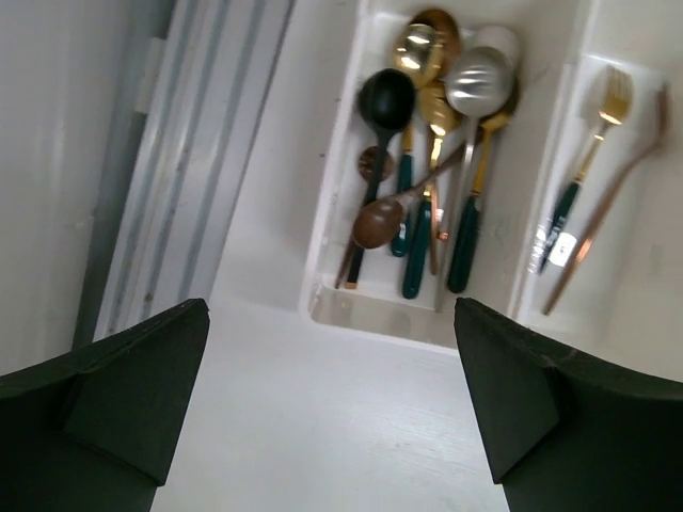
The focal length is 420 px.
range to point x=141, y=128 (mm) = 407
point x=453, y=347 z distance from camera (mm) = 283
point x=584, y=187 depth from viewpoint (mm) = 358
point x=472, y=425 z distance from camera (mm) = 376
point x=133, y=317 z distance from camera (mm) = 390
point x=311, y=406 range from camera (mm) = 373
